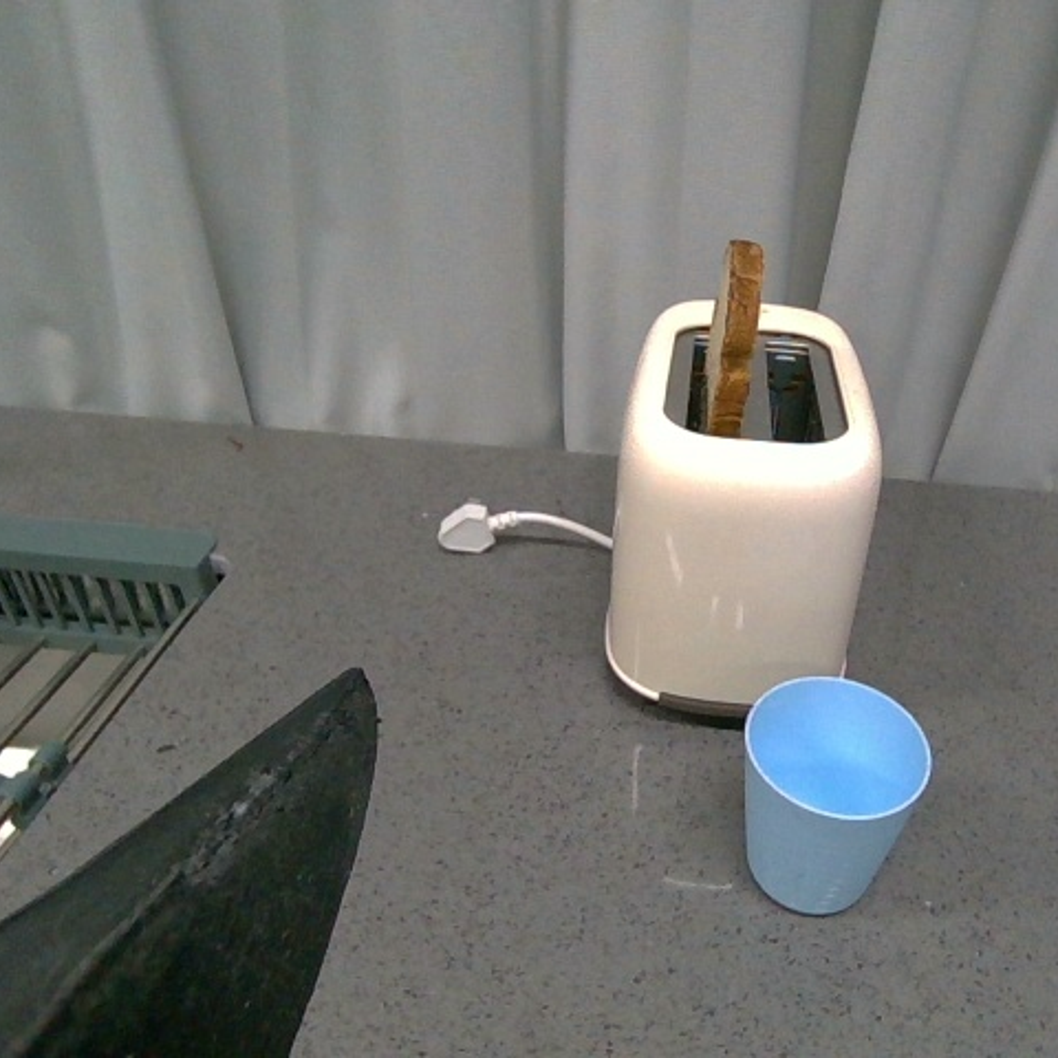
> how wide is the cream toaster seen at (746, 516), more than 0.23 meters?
nope
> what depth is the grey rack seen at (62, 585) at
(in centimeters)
I'd say 59.5 centimeters.
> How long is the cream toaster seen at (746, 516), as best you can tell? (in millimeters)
242 millimeters, roughly.
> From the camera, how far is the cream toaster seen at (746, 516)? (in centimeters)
Maybe 40.8 centimeters.
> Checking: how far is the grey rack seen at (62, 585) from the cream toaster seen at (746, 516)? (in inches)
Roughly 19.1 inches.
